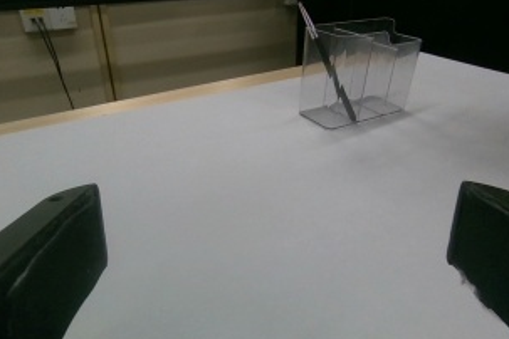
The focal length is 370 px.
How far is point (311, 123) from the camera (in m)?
0.42
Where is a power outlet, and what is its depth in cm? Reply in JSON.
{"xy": [57, 17], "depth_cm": 126.8}
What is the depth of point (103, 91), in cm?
149.2
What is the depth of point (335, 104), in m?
0.39
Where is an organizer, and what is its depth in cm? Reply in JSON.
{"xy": [372, 52], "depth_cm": 37.4}
